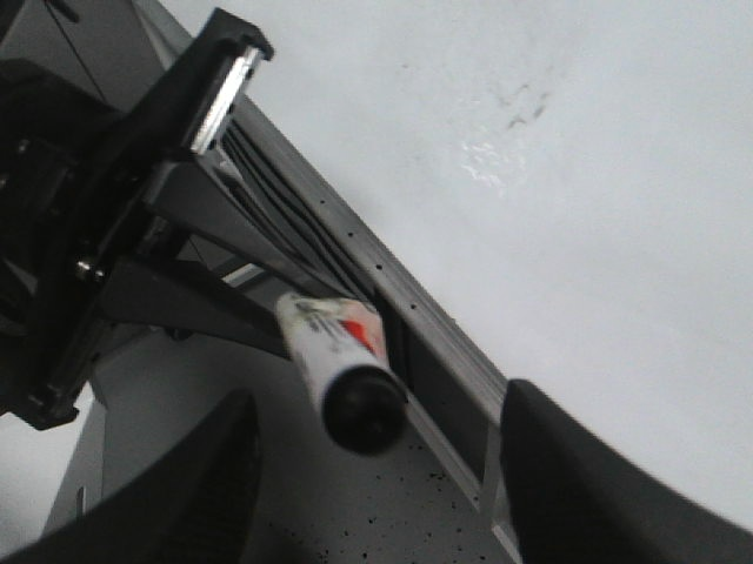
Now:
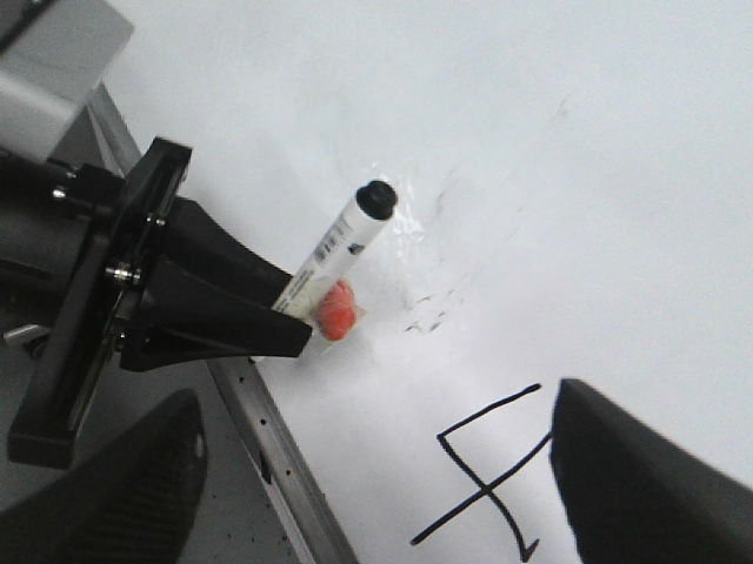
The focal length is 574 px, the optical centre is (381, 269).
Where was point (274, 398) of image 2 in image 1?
[387, 243]
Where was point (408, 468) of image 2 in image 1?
[540, 265]
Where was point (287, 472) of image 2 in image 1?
[412, 307]
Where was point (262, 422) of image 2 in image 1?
[378, 267]
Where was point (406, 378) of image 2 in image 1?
[521, 176]
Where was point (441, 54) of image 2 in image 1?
out of view
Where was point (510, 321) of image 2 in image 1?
[632, 71]
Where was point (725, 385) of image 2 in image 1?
out of view
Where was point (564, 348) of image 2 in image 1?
[704, 75]
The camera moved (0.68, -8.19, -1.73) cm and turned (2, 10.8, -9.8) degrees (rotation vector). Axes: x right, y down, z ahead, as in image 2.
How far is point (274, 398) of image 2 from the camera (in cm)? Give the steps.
Match in image 1: (387, 243)
Lens distortion: small
With the camera's turn undone = (387, 243) rotated by (-2, -10.8, 9.8) degrees = (281, 255)
Disparity in y = 255 - 398 = -143 px
Pixels from centre = 255 - 269 = -14 px
Depth = (focal length * move down - pixels from centre * move ahead) / disparity = (574 * (-8.19) - (-14) * (-1.73)) / (-143) = (-4701.06 - 24.22) / (-143) = -4725.28 / (-143) = 33.0 cm
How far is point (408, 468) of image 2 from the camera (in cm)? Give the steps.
Match in image 1: (540, 265)
Lens distortion: small
With the camera's turn undone = (540, 265) rotated by (-2, -10.8, 9.8) degrees = (425, 302)
Disparity in y = 302 - 468 = -166 px
Pixels from centre = 302 - 269 = 33 px
Depth = (focal length * move down - pixels from centre * move ahead) / disparity = (574 * (-8.19) - 33 * (-1.73)) / (-166) = (-4701.06 - (-57.09)) / (-166) = -4643.97 / (-166) = 28.0 cm
